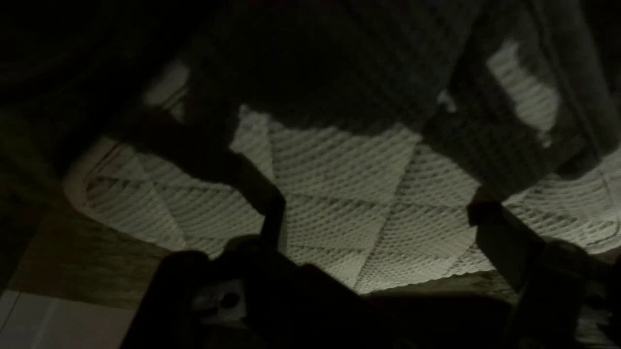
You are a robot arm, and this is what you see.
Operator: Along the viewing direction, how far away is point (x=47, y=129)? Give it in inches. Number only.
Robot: 5.2
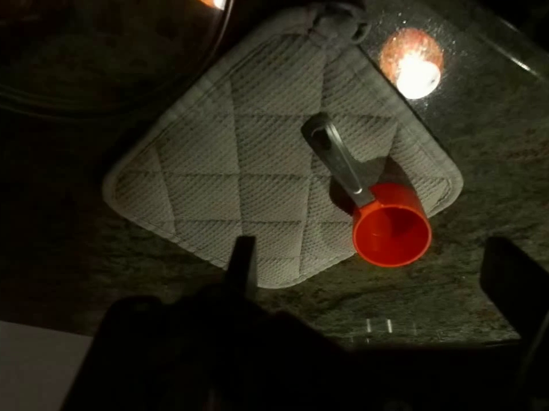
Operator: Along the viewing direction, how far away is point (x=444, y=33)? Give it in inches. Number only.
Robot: 8.9
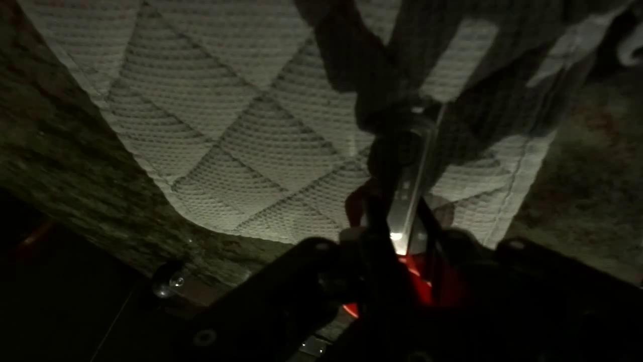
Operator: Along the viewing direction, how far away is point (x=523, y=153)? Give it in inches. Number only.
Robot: 5.6
